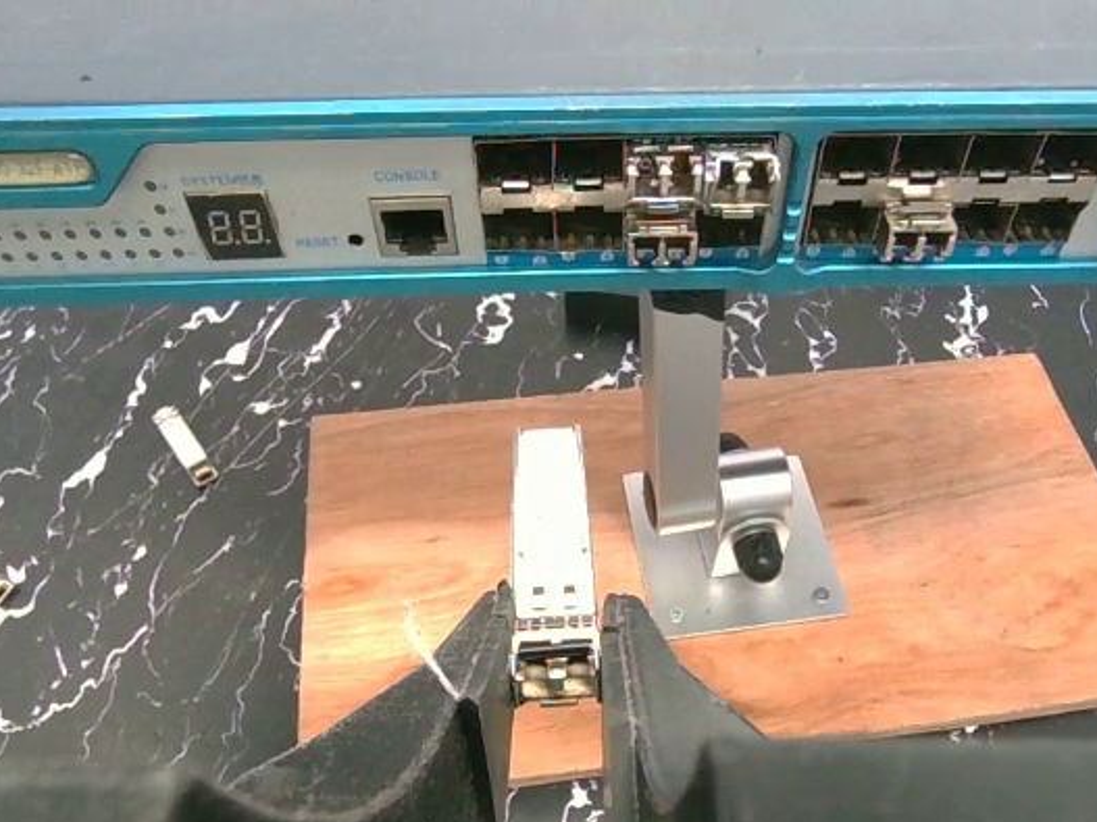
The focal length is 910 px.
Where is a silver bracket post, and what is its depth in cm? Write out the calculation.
Location: (685, 417)
Endpoints: (644, 411), (721, 411)
Size in pixels = 721 - 644 = 77 px
Actual size ≈ 3.2 cm
Depth = focal length · actual size / size in pixels = 910 · 3.2 / 77 = 37.8 cm
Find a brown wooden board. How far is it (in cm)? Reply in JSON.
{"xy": [971, 542], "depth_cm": 48.0}
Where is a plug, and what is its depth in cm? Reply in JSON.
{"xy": [550, 523], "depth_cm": 15.1}
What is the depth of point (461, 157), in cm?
16.8
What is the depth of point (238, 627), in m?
0.455
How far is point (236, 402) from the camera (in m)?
0.534
